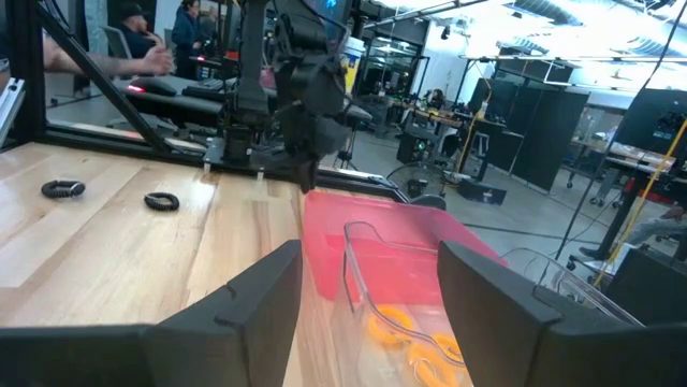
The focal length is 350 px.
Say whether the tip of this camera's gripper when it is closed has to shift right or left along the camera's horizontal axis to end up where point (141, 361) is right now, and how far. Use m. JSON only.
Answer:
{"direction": "left", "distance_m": 0.031}

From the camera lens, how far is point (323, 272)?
0.405 metres

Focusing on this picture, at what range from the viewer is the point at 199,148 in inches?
29.41

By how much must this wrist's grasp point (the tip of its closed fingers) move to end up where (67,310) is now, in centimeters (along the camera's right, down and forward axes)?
(-24.7, 8.0, 18.9)

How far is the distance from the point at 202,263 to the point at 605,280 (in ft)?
9.299

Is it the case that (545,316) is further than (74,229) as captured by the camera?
No

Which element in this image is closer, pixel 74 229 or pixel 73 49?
pixel 74 229

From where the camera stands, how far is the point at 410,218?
1.930ft

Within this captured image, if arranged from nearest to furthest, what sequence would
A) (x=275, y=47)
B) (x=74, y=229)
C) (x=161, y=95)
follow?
(x=74, y=229) < (x=275, y=47) < (x=161, y=95)

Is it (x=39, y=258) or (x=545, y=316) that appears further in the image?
(x=39, y=258)

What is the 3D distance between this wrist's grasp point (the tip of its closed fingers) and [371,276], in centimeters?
30.0

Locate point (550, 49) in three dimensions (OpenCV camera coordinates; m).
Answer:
(3.030, -2.107, 4.964)

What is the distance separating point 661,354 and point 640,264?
2.392 meters

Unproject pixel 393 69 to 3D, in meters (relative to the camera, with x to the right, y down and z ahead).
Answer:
(0.826, -1.970, 5.391)

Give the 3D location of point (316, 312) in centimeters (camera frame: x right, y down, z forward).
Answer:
(-2.6, 12.6, 37.7)

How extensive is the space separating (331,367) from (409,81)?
5.454 meters

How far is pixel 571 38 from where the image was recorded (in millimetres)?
4777

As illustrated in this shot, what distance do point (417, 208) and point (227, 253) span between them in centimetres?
31.4

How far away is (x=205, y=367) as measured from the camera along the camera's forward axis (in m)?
0.043

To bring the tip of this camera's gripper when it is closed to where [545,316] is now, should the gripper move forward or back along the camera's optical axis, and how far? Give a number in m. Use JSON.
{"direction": "back", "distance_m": 0.048}

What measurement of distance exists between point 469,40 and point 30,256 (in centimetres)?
590.2

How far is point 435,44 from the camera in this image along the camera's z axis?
5.354 metres

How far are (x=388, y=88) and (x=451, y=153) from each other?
1484 millimetres

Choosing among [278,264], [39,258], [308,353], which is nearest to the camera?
[278,264]

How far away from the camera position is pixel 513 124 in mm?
5130

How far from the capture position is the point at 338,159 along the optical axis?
4.725 feet

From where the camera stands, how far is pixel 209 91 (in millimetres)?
1079
